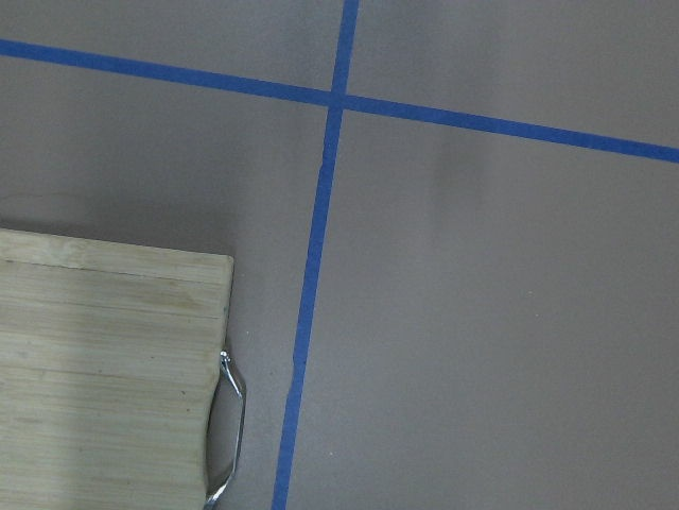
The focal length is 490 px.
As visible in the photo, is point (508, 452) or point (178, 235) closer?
point (178, 235)

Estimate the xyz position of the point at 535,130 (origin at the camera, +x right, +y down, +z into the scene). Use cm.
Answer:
(14.0, -8.9, 35.3)

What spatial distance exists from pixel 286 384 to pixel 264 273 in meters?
0.079

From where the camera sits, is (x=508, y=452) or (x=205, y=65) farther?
(x=508, y=452)

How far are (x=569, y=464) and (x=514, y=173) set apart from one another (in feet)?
0.719

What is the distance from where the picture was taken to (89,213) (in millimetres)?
331

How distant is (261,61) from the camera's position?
1.107 feet

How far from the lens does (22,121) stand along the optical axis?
0.326 meters

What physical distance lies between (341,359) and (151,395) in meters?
0.129

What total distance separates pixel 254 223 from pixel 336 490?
7.80 inches

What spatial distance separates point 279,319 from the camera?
34.3cm

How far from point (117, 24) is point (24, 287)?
184 millimetres

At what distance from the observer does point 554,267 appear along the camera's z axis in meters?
0.358

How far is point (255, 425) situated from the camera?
1.128ft

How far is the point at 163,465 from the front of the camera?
32.5 cm

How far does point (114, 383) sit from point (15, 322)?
74 millimetres

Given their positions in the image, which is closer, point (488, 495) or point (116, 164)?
point (116, 164)

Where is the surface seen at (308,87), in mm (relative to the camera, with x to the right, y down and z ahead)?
(-23, -115, 340)

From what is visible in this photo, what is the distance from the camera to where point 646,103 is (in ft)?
1.181

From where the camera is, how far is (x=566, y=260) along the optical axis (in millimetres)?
359

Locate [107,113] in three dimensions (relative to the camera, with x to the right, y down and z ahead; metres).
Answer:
(-0.157, -0.094, 0.330)
